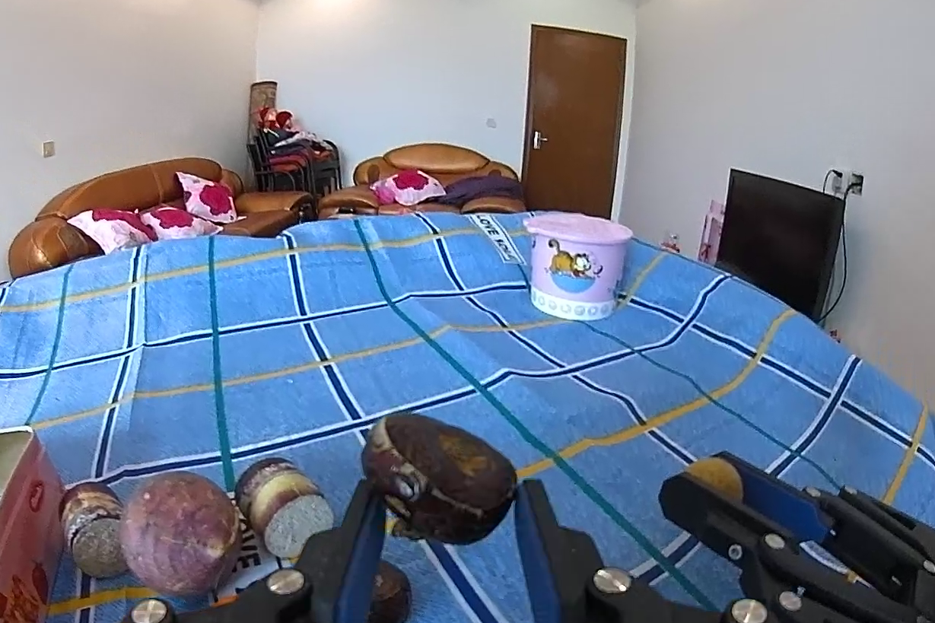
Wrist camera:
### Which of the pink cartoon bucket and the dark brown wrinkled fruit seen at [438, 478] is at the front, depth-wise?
dark brown wrinkled fruit

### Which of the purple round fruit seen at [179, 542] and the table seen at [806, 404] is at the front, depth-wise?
purple round fruit

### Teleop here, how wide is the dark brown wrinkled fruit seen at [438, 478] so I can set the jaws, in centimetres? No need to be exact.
4

